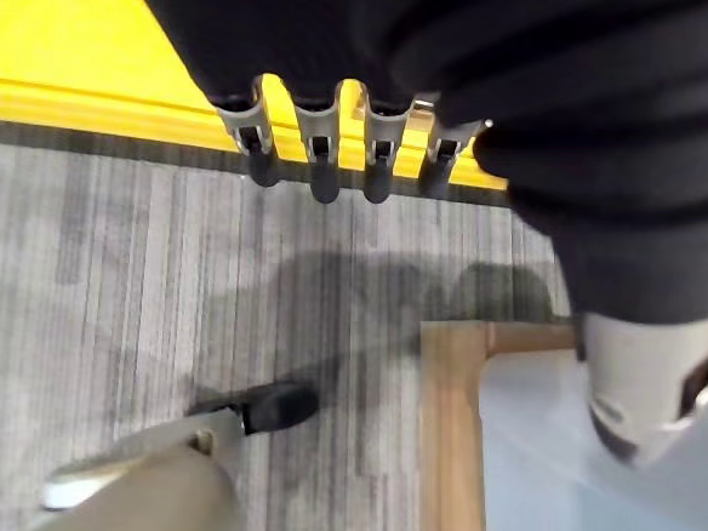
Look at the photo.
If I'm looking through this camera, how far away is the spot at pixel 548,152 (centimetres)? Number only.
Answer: 6.3
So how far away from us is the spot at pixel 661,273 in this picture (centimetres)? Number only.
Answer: 5.8
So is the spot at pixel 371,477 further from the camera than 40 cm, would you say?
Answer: Yes
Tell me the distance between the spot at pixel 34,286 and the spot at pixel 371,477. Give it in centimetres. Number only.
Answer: 57.7
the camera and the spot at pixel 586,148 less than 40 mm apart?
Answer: No
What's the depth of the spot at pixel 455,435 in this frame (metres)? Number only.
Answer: 0.515
